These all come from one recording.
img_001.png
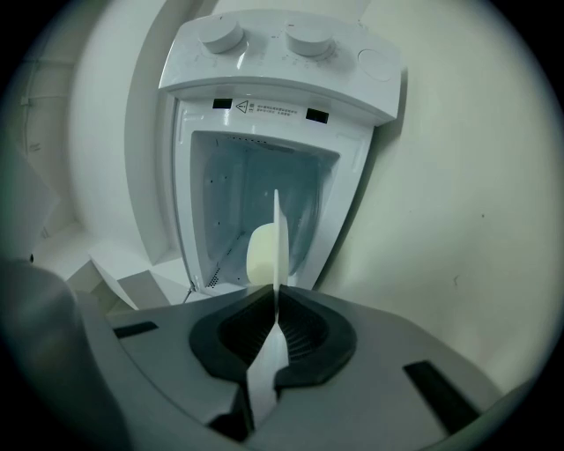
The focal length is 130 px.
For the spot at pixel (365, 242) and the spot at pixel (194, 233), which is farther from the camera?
The spot at pixel (194, 233).
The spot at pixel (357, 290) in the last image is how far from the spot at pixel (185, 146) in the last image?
About 11 inches.
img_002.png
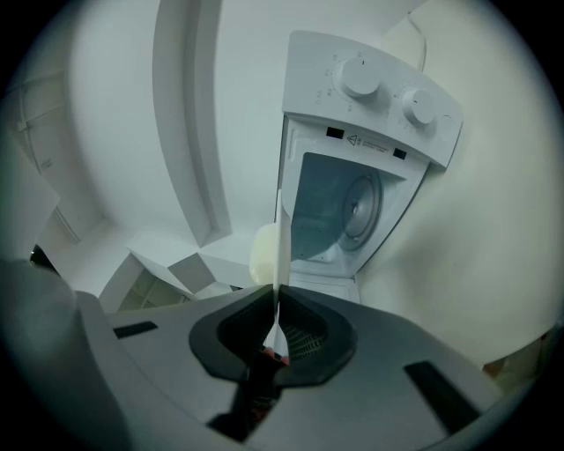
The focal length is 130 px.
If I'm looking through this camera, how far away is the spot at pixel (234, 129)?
About 17 inches.
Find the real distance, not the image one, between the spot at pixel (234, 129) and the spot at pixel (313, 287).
About 24 inches.
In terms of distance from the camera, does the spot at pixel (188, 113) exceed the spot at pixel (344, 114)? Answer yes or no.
Yes.
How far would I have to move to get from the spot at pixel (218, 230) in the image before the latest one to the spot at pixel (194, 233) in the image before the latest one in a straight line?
About 5 inches.
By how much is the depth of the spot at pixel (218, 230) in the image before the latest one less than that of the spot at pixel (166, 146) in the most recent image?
2 inches.
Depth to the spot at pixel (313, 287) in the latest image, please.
About 13 inches.
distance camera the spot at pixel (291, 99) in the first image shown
About 4 inches.
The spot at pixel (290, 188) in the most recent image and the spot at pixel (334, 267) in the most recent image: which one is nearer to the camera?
The spot at pixel (290, 188) in the most recent image.
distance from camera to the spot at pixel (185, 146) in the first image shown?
About 5 inches.
